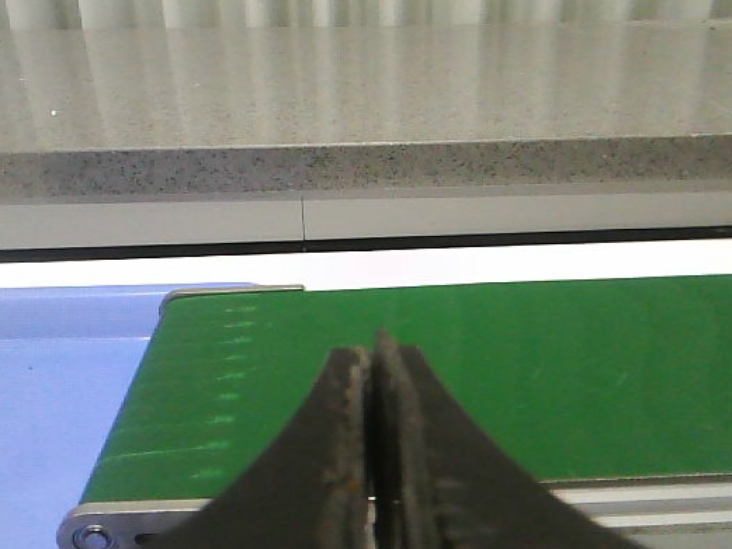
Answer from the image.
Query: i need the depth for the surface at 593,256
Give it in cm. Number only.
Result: 54.6
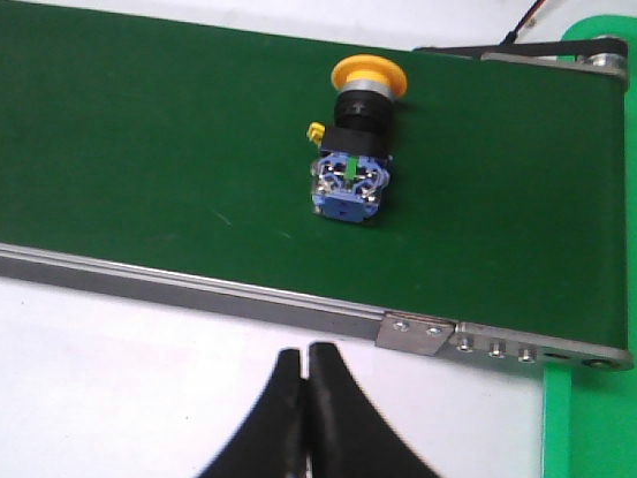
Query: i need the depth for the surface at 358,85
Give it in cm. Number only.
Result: 28.0
